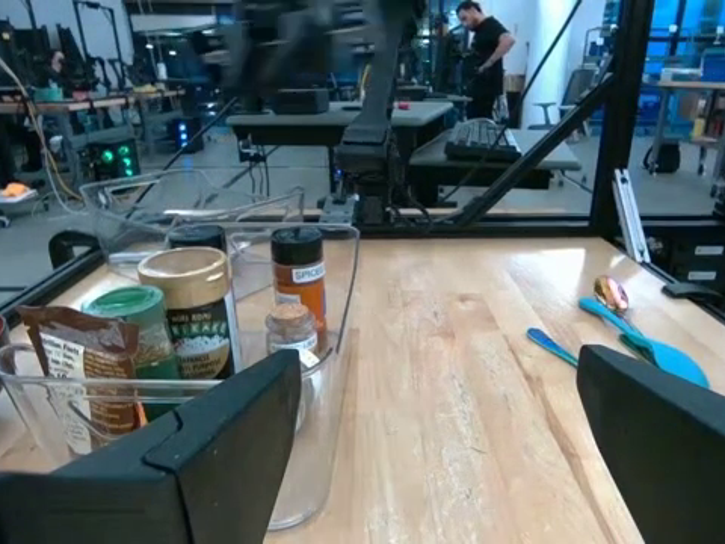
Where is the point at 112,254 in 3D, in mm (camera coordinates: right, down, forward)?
(-315, -22, 635)

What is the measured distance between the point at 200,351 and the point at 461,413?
0.639 feet

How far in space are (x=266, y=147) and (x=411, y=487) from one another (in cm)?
108.0

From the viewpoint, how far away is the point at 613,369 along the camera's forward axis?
0.089 metres

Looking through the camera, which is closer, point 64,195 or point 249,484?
point 249,484

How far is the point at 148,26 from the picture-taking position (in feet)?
15.359

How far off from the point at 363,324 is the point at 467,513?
24.4cm

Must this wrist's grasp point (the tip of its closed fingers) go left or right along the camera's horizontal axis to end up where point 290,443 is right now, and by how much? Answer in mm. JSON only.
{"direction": "left", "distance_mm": 31}

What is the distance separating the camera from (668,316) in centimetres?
48.9

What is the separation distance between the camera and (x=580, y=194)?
3.005ft

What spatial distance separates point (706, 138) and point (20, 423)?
546.6cm

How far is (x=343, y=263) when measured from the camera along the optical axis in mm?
661

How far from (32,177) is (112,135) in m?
0.816

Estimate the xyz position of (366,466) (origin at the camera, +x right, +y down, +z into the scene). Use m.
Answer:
(0.003, 0.127, 0.319)

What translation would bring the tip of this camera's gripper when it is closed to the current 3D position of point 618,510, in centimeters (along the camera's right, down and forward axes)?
(13.4, 12.0, 16.7)

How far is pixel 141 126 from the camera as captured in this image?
508.3 centimetres

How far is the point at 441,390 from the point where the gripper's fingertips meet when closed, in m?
0.298

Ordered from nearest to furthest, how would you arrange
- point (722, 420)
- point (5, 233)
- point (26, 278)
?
point (722, 420) → point (26, 278) → point (5, 233)

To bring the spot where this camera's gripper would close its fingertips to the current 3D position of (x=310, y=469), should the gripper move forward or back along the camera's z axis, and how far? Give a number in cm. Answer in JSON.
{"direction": "forward", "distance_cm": 17.3}

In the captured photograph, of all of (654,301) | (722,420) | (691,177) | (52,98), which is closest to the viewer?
(722,420)

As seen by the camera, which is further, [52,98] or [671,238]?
[52,98]

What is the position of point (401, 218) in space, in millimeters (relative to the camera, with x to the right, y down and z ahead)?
(63, -85, 779)

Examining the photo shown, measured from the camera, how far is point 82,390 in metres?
0.243

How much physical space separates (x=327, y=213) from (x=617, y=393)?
737mm

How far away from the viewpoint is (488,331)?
477 millimetres

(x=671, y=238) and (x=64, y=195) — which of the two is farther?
(x=64, y=195)

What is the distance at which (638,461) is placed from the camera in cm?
8.1
